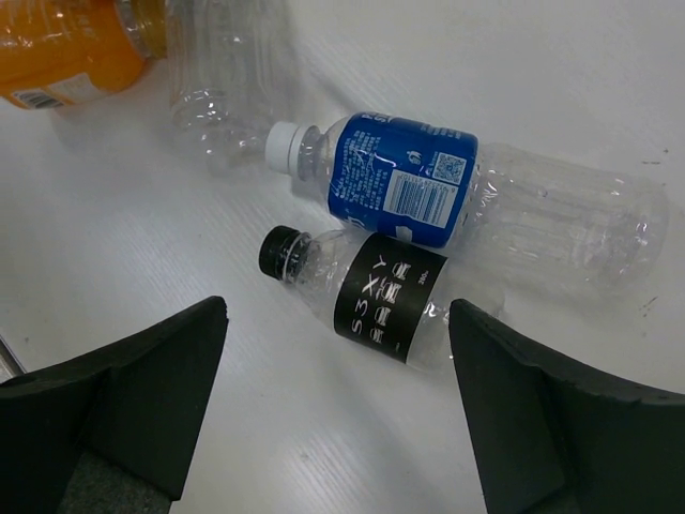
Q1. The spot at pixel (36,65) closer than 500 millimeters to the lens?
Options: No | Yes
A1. Yes

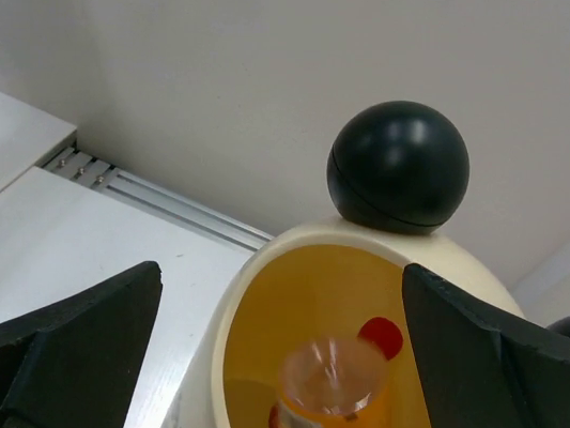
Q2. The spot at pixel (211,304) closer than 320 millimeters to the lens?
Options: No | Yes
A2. No

